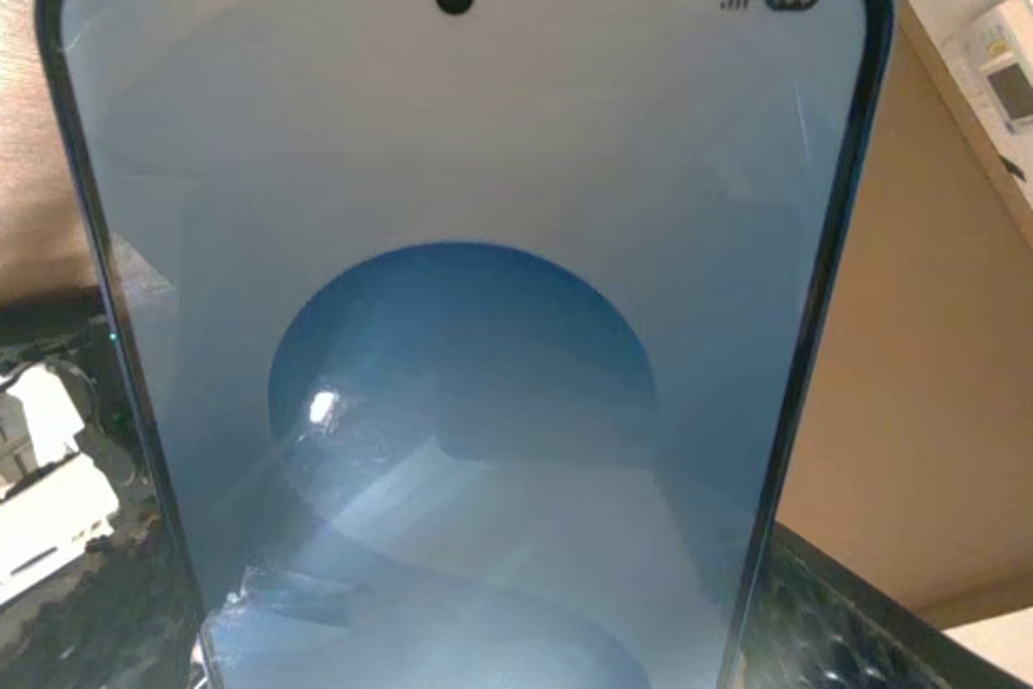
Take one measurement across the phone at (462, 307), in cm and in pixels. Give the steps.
Physical span ≈ 7.7 cm
Endpoints: (109, 306), (823, 310)
Apparent span = √((823 − 109)² + (310 − 306)²) = 714 px
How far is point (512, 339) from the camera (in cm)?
7.5
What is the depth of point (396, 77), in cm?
6.5
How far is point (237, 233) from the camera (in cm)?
7.1
